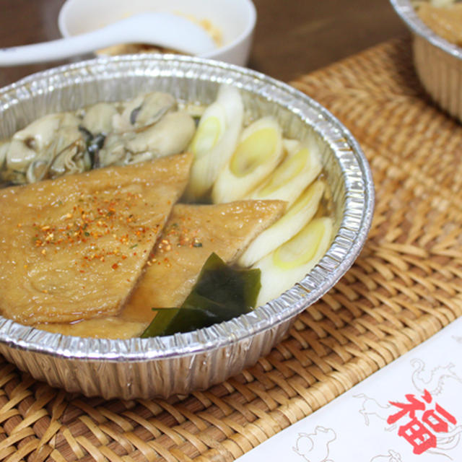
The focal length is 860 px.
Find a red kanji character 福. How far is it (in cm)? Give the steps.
Pixel: (417, 425)
Endpoints: (389, 401), (443, 432)
Apparent size = √((443 - 389)² + (432 - 401)²) = 62 px
Actual size ≈ 2.4 cm
Distance from the camera = focal length · actual size / apparent size = 860 · 2.4 / 62 = 33.3 cm
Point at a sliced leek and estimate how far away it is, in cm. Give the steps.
Pixel: (215, 140)
Endpoints: (193, 199), (234, 88)
Apparent size = √((234 - 193)² + (199 - 88)²) = 118 px
Actual size ≈ 5.6 cm
Distance from the camera = focal length · actual size / apparent size = 860 · 5.6 / 118 = 40.8 cm
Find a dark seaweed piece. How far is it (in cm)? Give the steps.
Pixel: (209, 299)
Endpoints: (143, 337), (258, 272)
Apparent size = √((258 - 143)² + (337 - 272)²) = 132 px
Actual size ≈ 5.1 cm
Distance from the camera = focal length · actual size / apparent size = 860 · 5.1 / 132 = 33.2 cm
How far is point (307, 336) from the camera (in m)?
0.36
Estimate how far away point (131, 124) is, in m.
0.41
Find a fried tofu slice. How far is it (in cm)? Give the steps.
Pixel: (196, 248)
Endpoints: (121, 313), (281, 201)
Apparent size = √((281 - 121)² + (313 - 201)²) = 195 px
Actual size ≈ 8.0 cm
Distance from the camera = focal length · actual size / apparent size = 860 · 8.0 / 195 = 35.3 cm
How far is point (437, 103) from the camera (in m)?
0.49
